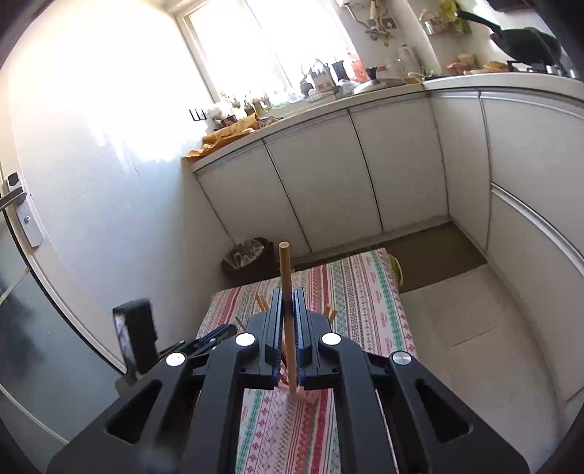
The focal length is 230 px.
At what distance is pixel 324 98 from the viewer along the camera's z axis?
3.708ft

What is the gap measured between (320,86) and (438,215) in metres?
1.038

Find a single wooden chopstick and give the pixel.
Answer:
(285, 270)

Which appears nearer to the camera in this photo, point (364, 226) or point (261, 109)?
point (364, 226)

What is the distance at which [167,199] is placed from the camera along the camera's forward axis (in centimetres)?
82.7

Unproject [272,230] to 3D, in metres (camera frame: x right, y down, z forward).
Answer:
(-0.081, -0.058, 1.161)

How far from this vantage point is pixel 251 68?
125.4 centimetres

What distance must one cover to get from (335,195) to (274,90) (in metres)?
0.944

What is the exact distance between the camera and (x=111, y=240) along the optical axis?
0.535 m

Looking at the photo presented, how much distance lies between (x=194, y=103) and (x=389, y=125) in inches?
45.67

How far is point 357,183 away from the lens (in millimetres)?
973

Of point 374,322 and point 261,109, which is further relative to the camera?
point 261,109

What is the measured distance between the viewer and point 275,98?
1.319 m

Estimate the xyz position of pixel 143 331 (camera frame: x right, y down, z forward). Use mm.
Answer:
(-127, 79, 157)

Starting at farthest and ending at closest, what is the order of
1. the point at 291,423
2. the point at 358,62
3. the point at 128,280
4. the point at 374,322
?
1. the point at 358,62
2. the point at 128,280
3. the point at 374,322
4. the point at 291,423

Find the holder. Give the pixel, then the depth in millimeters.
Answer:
[307, 396], 331 millimeters

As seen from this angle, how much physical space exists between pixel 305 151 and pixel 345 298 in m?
0.661

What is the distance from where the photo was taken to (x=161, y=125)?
2.769 ft

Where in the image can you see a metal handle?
(15, 199)

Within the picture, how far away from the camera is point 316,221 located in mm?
1106
